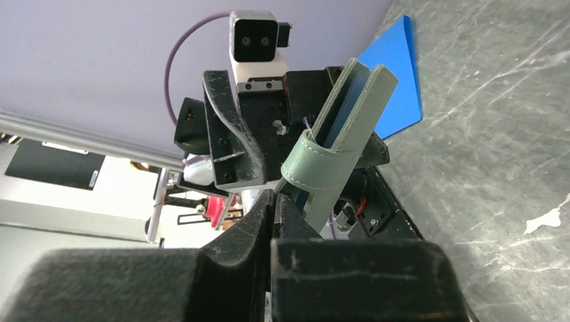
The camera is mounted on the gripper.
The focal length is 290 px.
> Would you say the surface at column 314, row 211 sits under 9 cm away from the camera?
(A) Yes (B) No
(B) No
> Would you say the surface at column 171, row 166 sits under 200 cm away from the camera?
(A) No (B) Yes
(B) Yes
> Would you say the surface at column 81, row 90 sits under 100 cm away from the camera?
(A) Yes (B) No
(A) Yes
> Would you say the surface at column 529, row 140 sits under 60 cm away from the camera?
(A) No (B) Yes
(B) Yes
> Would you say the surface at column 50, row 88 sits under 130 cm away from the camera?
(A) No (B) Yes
(B) Yes
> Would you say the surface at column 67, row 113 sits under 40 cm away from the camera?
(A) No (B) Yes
(A) No
